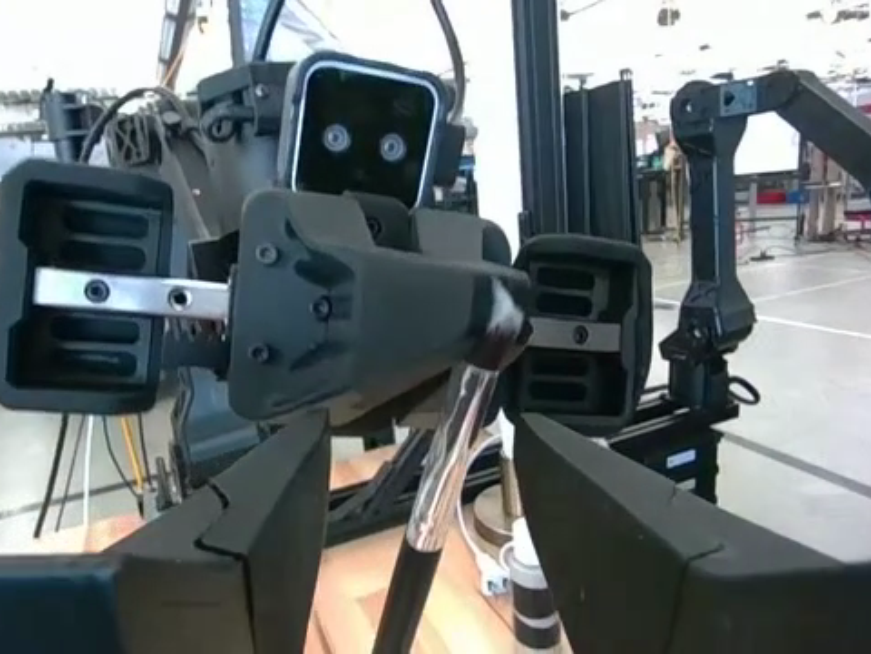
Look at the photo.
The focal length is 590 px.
### Checking: how far is the thin dark paintbrush @ (441,489) from my camera right now, in mm? No need to be exact. Tell me briefly.
113 mm, roughly.

### in my own camera frame should I move up or down so I'm pointing straight at the thin dark paintbrush @ (441,489)
Tell me briefly.
Nudge it down.

### Estimate how far the thin dark paintbrush @ (441,489) sits to the left or right of the gripper tips. Give it in mm. No need to be exact. Tell me briefly.
Roughly 4 mm right.

